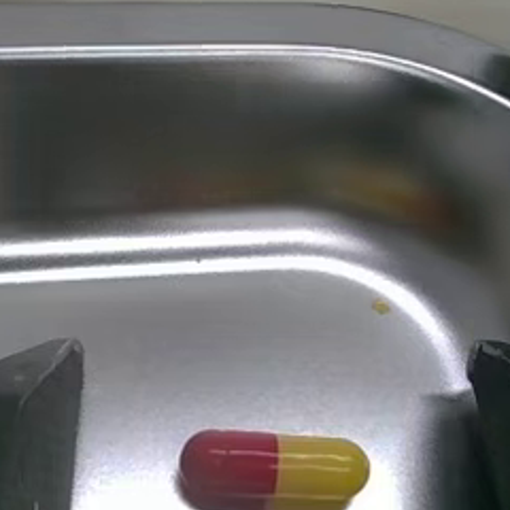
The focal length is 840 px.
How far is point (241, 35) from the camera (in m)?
0.106
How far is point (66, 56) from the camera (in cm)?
10.3
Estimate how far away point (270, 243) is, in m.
0.120
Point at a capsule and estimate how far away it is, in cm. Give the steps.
Pixel: (228, 464)
Edges: (180, 463), (367, 479)
Size in the image = √((367 - 180)² + (479 - 463)²) = 188 px
True size ≈ 2.2 cm
Depth = focal length · true size / size in the image = 840 · 2.2 / 188 = 9.8 cm
